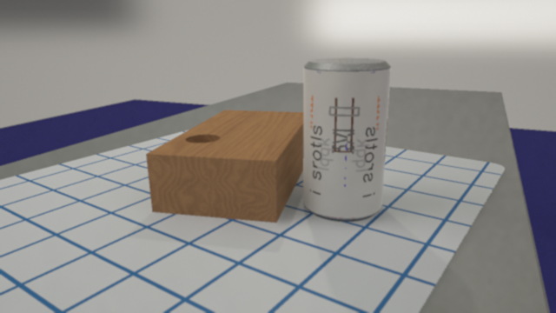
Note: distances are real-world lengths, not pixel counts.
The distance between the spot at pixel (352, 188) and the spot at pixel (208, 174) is 4.4 inches.
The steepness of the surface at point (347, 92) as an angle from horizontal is 90°.
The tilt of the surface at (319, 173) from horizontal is 90°.
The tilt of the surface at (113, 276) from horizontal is 0°.
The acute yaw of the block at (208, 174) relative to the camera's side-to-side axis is 77°.
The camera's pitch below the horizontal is 17°.
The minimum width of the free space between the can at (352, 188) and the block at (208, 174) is 0.6 inches.
